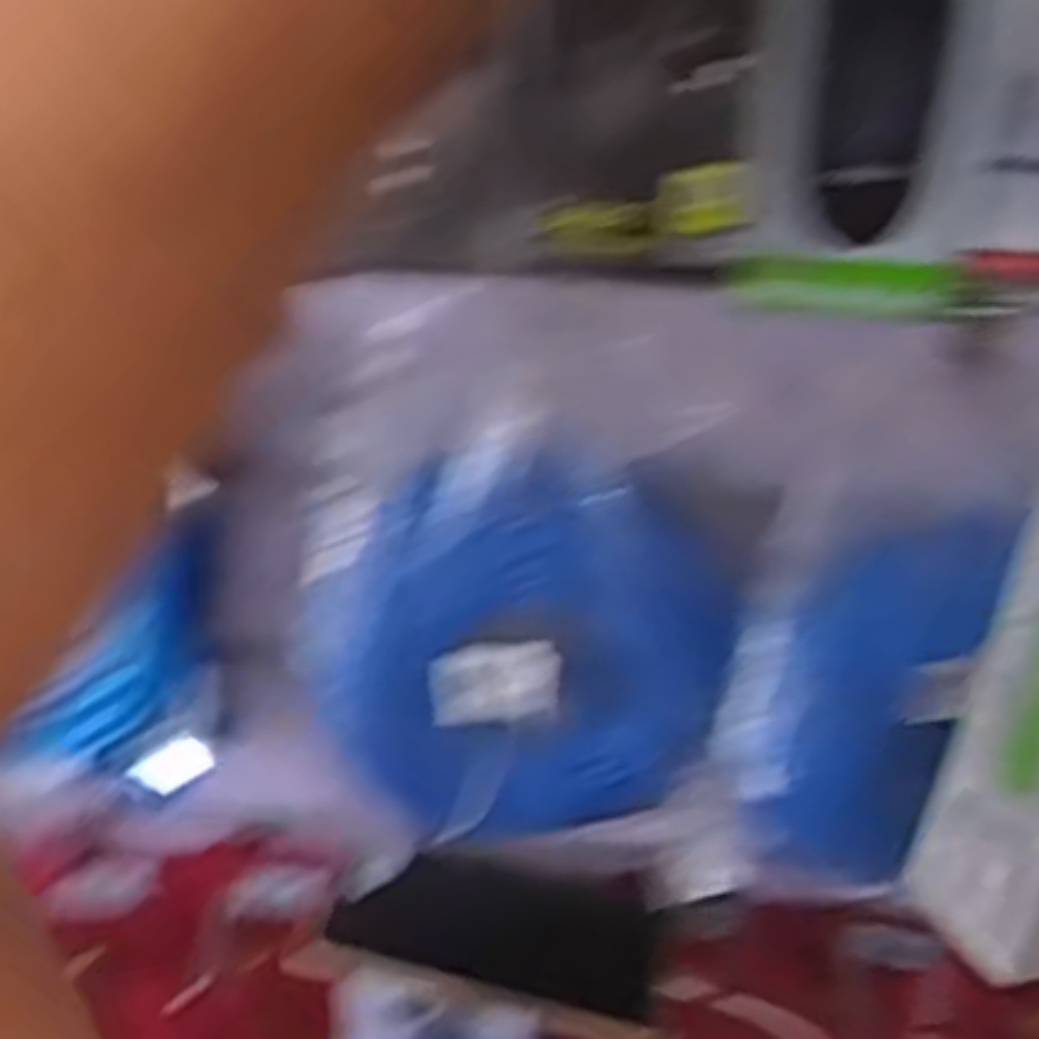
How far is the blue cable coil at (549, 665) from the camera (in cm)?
60.8
